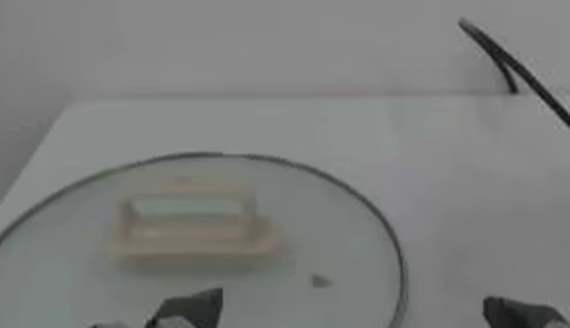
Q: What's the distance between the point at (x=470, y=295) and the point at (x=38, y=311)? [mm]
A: 273 millimetres
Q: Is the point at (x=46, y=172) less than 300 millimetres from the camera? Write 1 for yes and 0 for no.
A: 0
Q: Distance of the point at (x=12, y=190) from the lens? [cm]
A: 53 centimetres
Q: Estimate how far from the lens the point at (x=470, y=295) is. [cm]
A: 42 centimetres
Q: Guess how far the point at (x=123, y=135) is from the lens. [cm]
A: 60 centimetres
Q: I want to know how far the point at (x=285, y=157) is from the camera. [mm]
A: 562 millimetres
